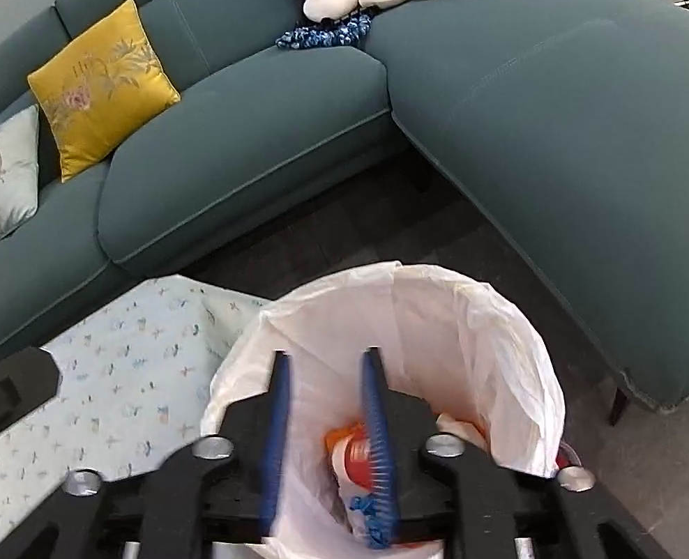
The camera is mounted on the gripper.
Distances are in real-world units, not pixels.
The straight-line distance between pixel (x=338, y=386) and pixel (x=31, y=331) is 0.853 m.
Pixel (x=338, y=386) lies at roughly 0.444 m from the camera.
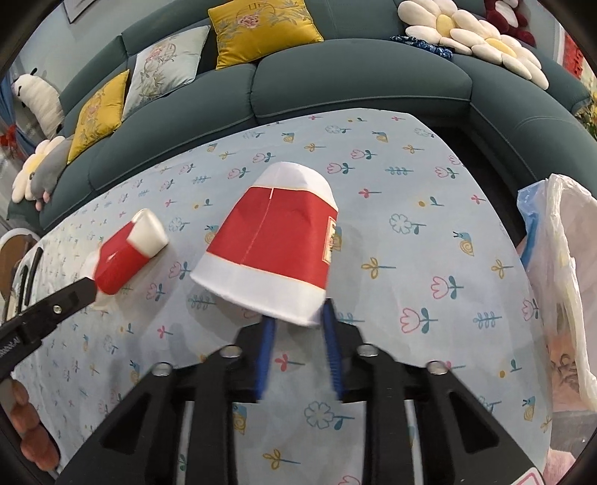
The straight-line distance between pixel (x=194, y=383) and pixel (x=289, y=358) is 0.072 m.
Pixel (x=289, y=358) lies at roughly 0.125 m from the camera.
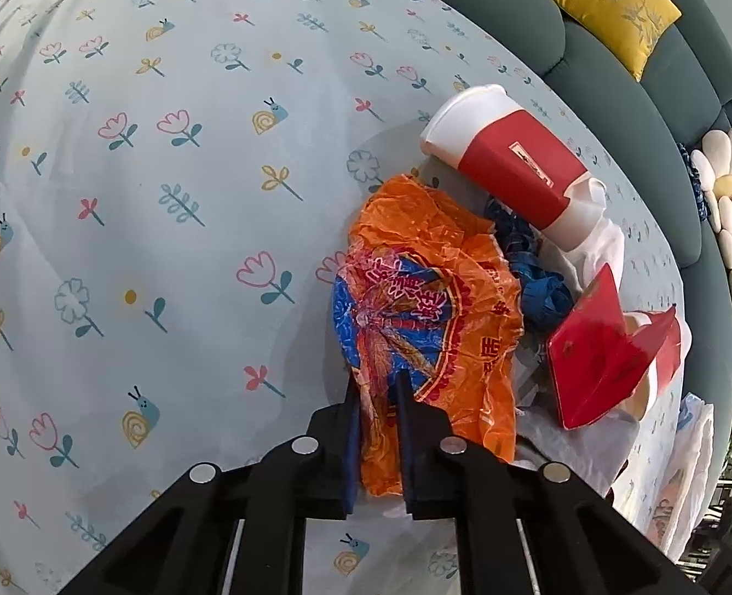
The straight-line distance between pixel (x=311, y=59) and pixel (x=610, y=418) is 0.253 m.
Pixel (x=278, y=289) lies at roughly 0.124 m from the camera.
